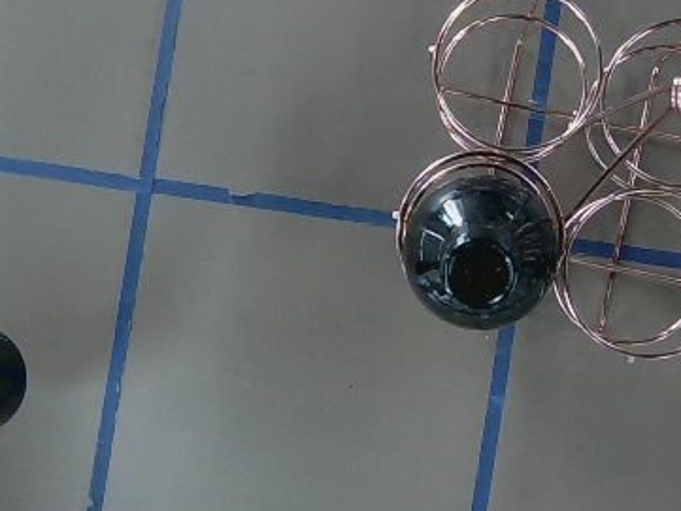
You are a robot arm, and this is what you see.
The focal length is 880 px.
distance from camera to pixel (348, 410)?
56.8 centimeters

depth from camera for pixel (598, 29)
54.1 centimeters

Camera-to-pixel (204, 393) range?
58.2 centimeters

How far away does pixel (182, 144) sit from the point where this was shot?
58.2 centimeters

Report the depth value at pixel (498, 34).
55.1 centimeters

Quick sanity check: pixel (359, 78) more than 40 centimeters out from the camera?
yes

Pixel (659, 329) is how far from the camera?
53.6 centimeters

